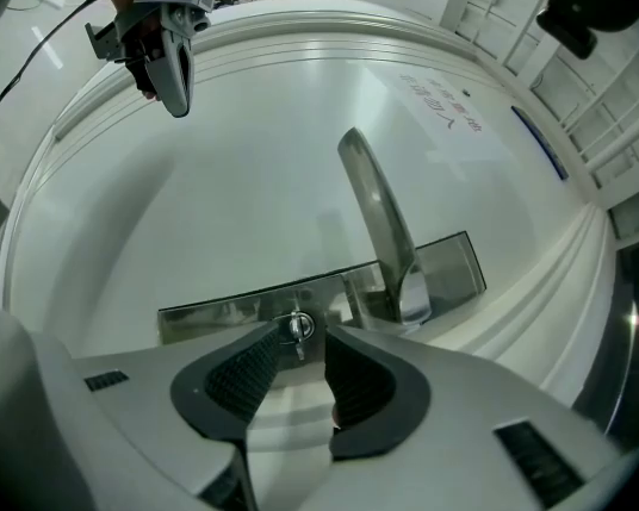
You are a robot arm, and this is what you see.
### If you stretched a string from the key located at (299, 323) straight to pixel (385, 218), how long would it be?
10.4 centimetres.

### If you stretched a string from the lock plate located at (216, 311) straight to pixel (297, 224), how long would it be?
11.2 centimetres.

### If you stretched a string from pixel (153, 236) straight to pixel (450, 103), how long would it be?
56.3 centimetres.

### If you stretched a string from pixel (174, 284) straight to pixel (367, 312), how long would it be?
18.7 centimetres.

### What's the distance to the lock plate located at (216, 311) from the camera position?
14.6 centimetres.

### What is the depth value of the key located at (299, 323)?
14.4 centimetres.

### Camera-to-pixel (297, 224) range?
17.2 centimetres.

